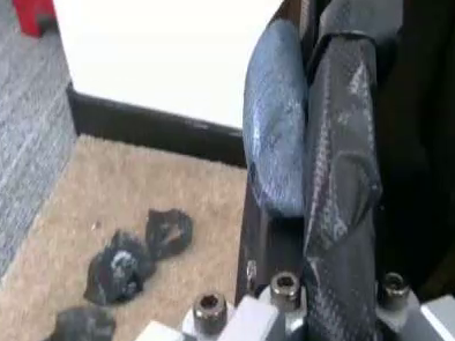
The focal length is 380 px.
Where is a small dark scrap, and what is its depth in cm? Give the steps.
Location: (170, 229)
Edge pixels: (146, 235), (192, 235)
Apparent span = 192 − 146 = 46 px
True span ≈ 5.9 cm
Depth = focal length × true span ÷ apparent span = 380 × 5.9 ÷ 46 = 48.7 cm
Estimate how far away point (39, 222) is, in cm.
47.9
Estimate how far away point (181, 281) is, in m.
0.464
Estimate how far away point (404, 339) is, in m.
0.088
